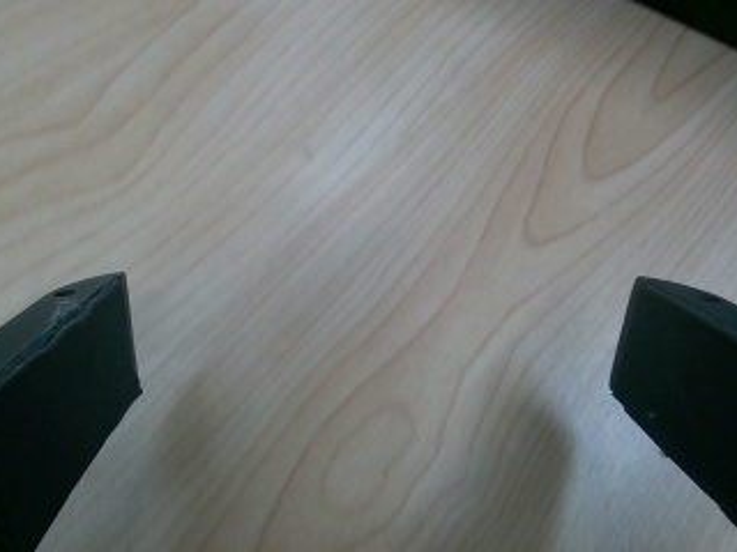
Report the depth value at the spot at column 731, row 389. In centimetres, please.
~7 cm.
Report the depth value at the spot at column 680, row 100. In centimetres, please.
~15 cm.
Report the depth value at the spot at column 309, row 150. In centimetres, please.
~14 cm.
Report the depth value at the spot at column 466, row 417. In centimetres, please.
~11 cm.
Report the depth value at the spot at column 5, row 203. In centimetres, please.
~12 cm.
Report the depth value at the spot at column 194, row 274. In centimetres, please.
~12 cm.
